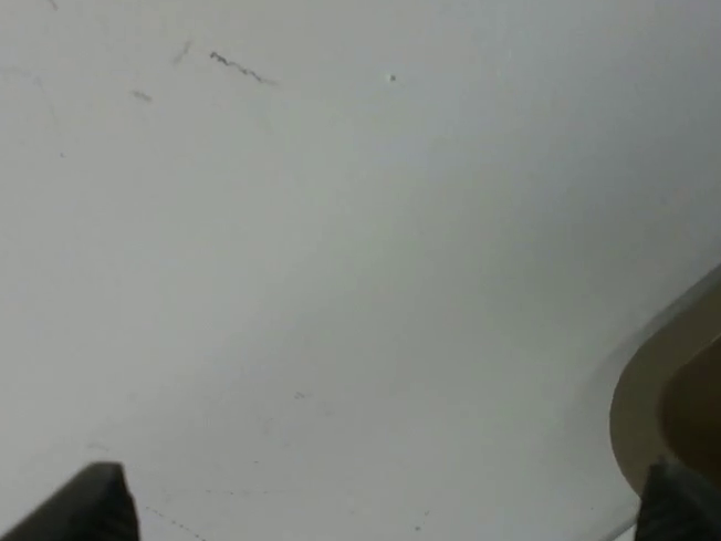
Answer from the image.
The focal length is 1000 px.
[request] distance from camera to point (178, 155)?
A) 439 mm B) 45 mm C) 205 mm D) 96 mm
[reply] C) 205 mm
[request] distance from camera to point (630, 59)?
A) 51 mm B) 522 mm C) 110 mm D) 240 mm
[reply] D) 240 mm
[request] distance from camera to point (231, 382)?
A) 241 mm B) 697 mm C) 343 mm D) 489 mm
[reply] A) 241 mm
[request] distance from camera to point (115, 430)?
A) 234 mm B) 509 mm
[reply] A) 234 mm
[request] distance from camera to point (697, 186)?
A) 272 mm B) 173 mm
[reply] A) 272 mm
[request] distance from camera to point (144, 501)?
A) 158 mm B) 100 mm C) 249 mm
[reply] C) 249 mm
